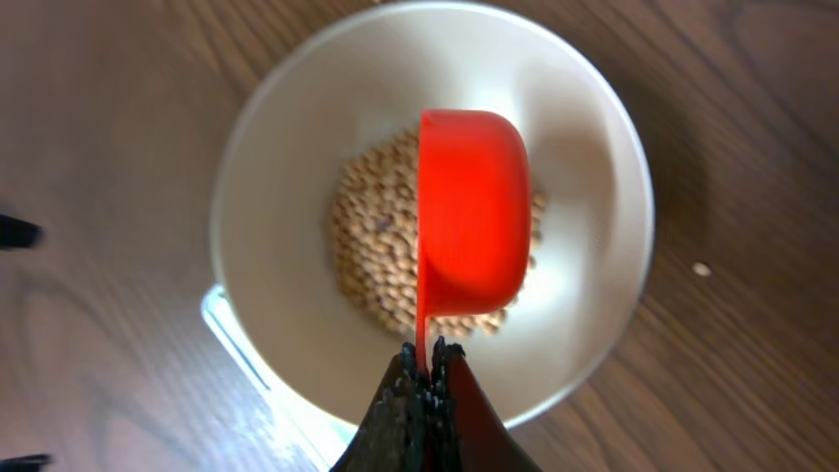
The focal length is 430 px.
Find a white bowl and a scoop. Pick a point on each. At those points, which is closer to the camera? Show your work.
White bowl: pixel (414, 57), depth ≈ 19.1 cm
Scoop: pixel (473, 176), depth ≈ 9.7 cm
Comparison: 9.7 < 19.1
Closer: scoop
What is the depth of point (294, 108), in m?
0.188
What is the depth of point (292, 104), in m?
0.186
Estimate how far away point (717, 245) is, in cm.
23.0
